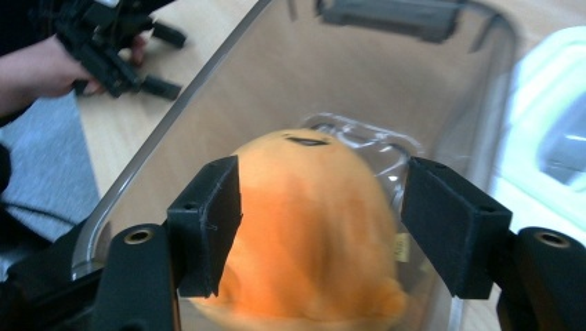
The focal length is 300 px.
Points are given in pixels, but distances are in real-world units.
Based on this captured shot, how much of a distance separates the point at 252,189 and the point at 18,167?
60.98 inches

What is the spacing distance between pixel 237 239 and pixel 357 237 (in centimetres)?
6.0

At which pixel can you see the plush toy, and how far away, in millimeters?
[311,228], 142 millimeters

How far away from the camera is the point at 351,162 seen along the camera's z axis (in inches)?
7.35

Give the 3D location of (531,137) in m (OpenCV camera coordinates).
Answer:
(0.213, -0.025, 0.266)

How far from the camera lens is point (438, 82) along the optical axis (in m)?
0.31

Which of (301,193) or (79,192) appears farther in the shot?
(79,192)

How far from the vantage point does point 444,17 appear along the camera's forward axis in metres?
0.18

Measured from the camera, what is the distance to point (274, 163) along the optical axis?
16.7 centimetres

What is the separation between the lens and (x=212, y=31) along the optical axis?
16.25 inches

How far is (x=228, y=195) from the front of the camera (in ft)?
0.30

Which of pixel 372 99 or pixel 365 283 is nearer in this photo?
pixel 365 283

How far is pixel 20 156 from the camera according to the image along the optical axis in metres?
1.26

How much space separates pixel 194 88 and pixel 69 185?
1259mm

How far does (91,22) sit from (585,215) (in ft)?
1.50

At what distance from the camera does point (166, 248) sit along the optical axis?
0.06 m

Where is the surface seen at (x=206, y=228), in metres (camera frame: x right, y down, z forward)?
(-0.020, 0.015, 0.072)
